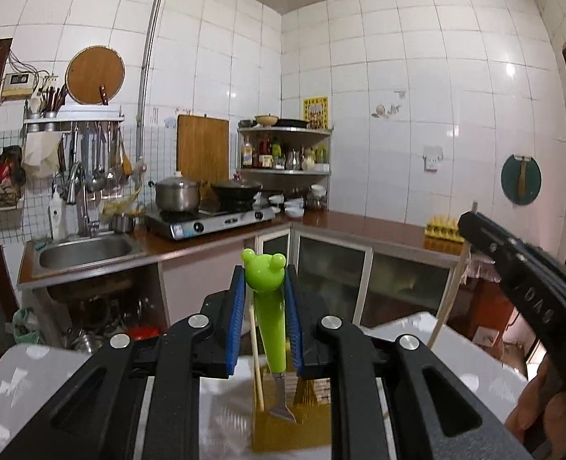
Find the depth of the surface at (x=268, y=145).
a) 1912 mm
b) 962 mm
a)

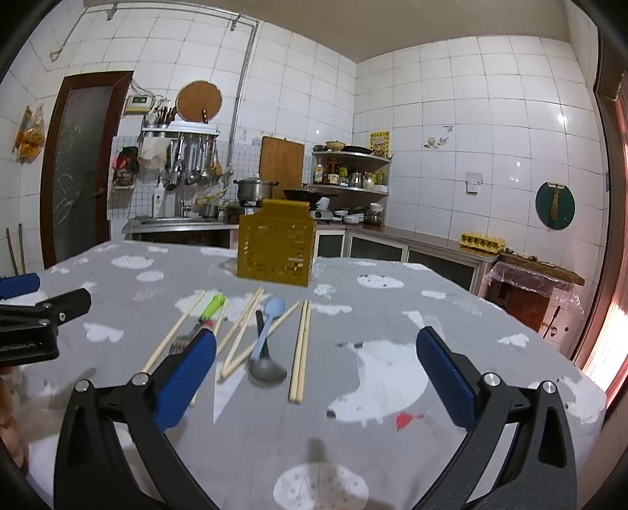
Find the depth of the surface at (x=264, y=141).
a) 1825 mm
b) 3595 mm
a)

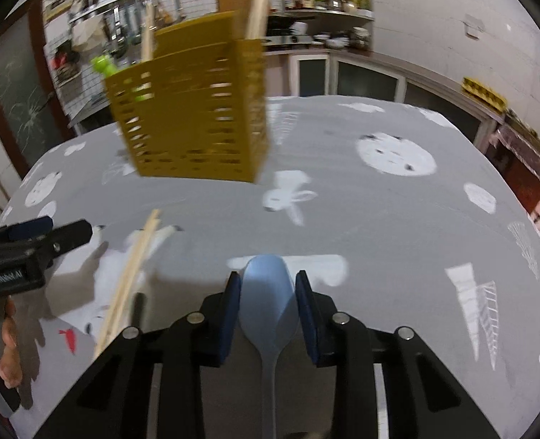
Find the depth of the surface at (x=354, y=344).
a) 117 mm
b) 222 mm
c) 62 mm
c)

